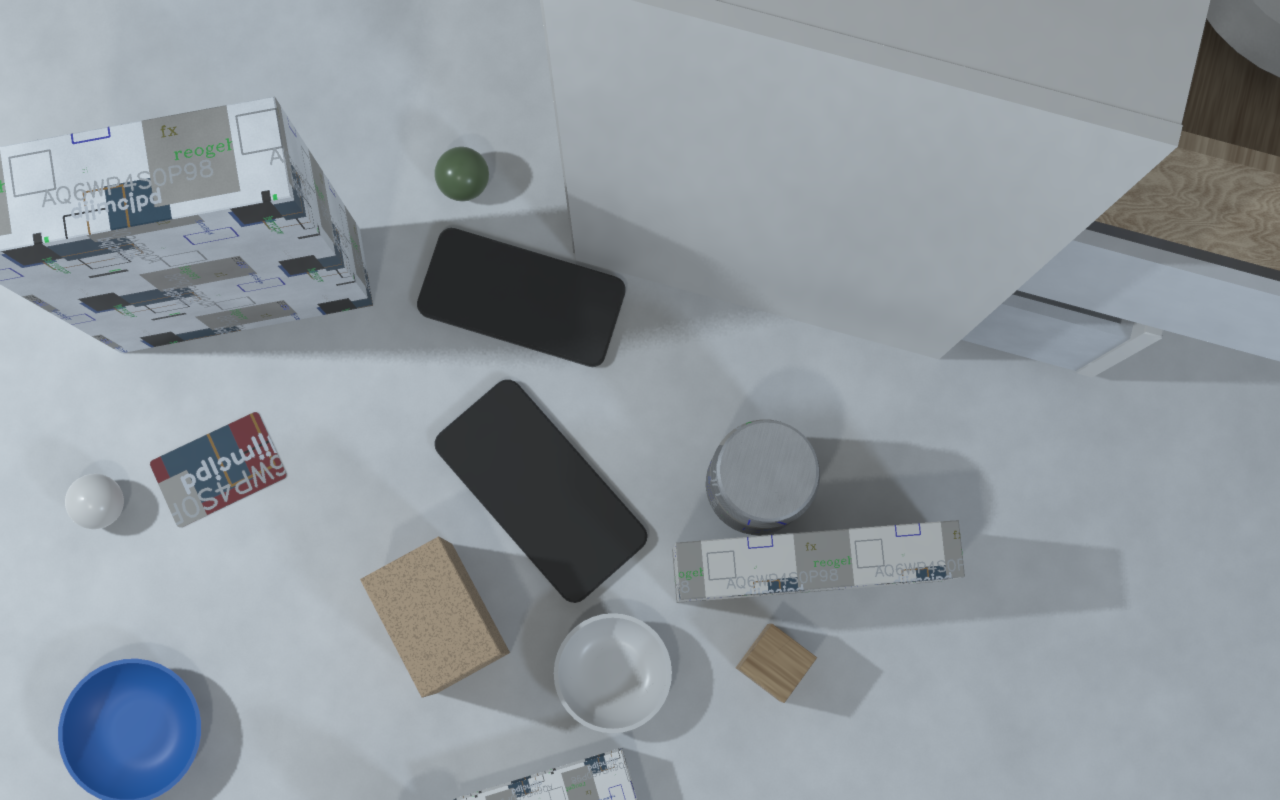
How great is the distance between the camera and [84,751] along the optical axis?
1095 mm

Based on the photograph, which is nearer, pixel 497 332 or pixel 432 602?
pixel 432 602

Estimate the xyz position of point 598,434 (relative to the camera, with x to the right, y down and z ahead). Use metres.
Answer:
(-0.030, 0.025, 1.145)

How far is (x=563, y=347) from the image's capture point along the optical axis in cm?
114.6

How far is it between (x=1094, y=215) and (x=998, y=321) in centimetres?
30.7

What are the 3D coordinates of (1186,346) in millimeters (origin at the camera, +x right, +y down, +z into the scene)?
(402, -39, 1159)

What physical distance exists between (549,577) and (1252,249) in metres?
0.534

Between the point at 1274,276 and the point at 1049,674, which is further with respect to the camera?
the point at 1049,674

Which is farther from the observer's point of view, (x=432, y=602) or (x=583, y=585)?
(x=583, y=585)

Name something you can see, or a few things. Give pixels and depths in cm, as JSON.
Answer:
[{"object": "ball", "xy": [461, 174], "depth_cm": 113.3}]

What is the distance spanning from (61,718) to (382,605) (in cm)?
24.7

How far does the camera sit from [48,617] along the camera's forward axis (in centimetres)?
112.1

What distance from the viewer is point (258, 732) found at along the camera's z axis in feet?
3.644

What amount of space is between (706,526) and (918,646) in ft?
0.569

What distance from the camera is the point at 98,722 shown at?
1105 millimetres

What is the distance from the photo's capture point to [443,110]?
1181mm

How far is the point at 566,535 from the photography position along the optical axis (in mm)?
1125

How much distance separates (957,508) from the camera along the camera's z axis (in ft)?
3.738
